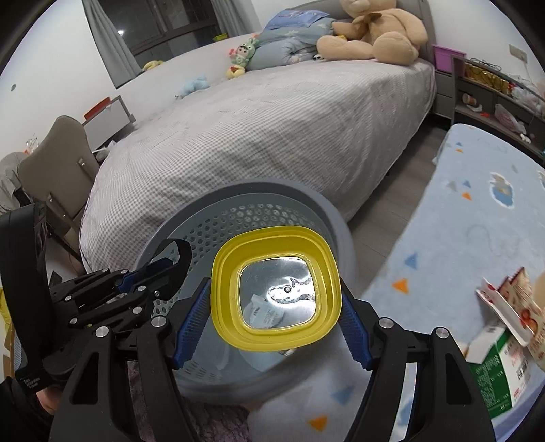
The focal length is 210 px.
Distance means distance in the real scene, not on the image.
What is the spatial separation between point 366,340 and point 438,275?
14.2 centimetres

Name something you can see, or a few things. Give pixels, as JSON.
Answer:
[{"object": "green carton", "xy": [501, 370]}, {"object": "blue blanket", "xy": [477, 221]}]

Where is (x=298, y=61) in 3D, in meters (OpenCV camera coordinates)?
(0.175, -1.136, 1.086)

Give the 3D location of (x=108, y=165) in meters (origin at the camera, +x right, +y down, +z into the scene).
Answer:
(-0.566, -0.214, 0.534)

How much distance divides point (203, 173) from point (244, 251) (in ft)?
0.723

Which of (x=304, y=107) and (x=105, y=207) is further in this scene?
(x=304, y=107)

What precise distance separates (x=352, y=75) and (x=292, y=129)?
33.9cm

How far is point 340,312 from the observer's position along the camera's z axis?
0.095 meters

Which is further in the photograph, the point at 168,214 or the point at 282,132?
the point at 282,132

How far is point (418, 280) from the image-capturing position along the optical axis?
15.1cm

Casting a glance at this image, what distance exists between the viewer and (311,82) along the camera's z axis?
1.450 ft

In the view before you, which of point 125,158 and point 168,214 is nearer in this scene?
point 168,214

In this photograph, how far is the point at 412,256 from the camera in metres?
0.168

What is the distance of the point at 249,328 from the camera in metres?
0.106

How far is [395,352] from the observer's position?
5.4 cm

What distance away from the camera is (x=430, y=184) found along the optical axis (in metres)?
0.216

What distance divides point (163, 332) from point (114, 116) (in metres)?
1.348

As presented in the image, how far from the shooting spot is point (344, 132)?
0.443m
